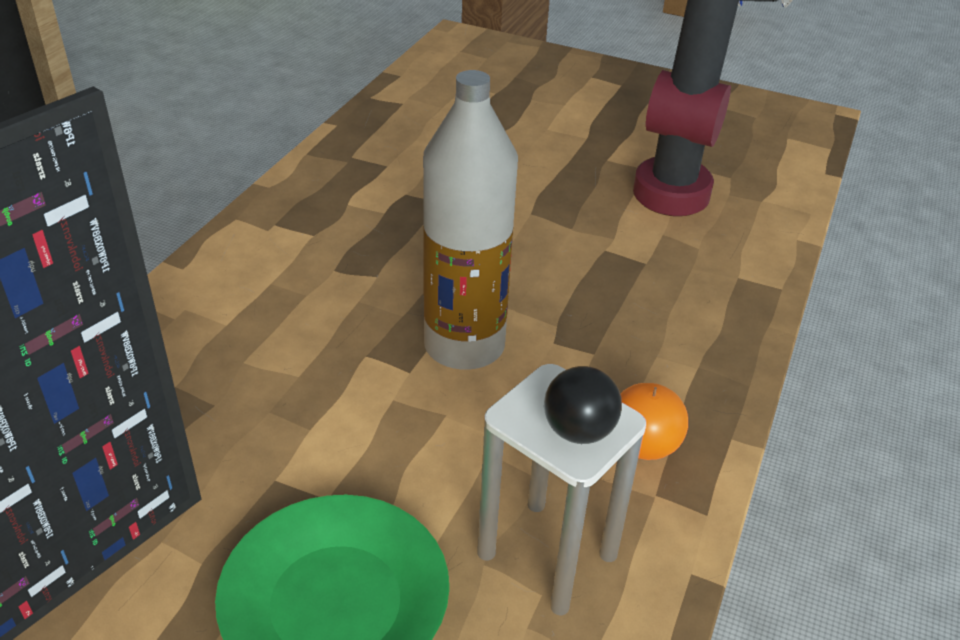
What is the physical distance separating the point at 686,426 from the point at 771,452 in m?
0.954

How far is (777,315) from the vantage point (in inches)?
43.29

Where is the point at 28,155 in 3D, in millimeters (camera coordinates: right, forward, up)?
(-230, 492, 84)

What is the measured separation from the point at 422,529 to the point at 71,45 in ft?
8.628

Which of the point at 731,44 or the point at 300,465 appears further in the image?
the point at 731,44

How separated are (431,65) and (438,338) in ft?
2.268

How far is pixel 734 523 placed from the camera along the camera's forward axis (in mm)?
874

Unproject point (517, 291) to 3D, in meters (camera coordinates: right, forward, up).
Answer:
(0.043, 1.116, 0.033)

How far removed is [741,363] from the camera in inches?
40.80

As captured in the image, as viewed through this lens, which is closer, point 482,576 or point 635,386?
point 482,576

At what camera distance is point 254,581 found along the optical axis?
799 mm

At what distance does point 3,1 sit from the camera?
2393mm

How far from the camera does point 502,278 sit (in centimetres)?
95.7

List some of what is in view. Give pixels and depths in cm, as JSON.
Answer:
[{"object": "ball", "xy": [582, 405], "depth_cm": 67.4}]

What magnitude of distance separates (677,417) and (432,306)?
267mm

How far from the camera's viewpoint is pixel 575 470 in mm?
692

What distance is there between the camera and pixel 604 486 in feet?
2.959

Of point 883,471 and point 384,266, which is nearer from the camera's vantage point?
point 384,266
